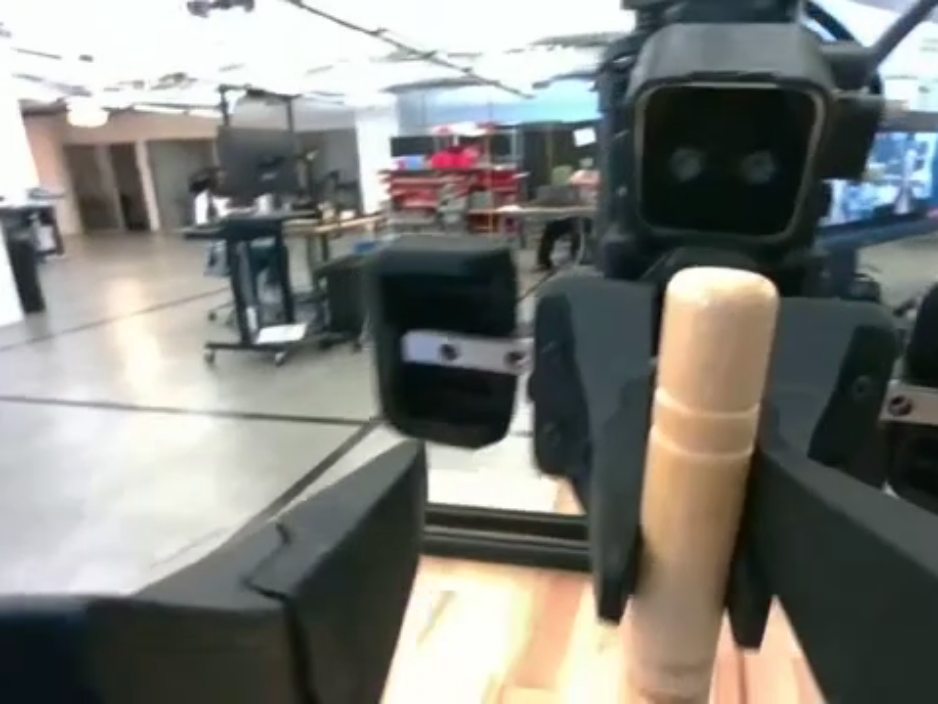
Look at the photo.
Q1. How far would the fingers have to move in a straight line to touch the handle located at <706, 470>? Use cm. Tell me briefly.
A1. The distance separating the handle located at <706, 470> from the fingertips is 2 centimetres.

